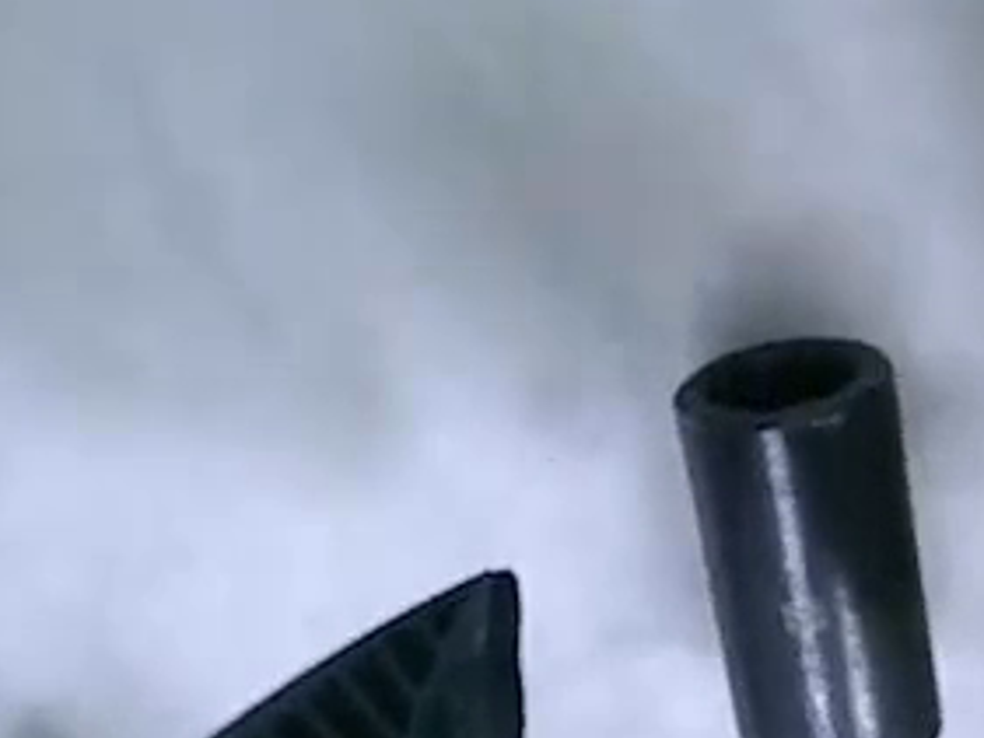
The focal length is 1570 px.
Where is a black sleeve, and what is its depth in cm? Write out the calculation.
Position in the image: (800, 561)
Edge pixels: (708, 585), (914, 545)
Apparent span = √((914 - 708)² + (585 - 545)²) = 210 px
Physical span ≈ 1.7 cm
Depth = focal length × physical span / apparent span = 1570 × 1.7 / 210 = 12.7 cm
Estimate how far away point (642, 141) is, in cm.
12.8
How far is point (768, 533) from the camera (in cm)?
12.1
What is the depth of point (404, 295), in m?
0.13
